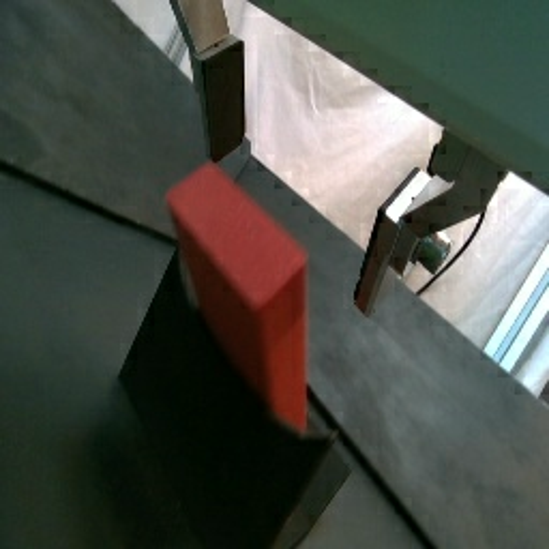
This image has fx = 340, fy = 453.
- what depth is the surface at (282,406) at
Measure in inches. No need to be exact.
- I'd estimate 6 inches.
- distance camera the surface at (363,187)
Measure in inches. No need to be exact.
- 24 inches, roughly.
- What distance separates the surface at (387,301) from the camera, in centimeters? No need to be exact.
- The camera is 46 centimeters from the surface at (387,301).
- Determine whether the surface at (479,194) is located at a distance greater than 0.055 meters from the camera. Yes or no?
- yes
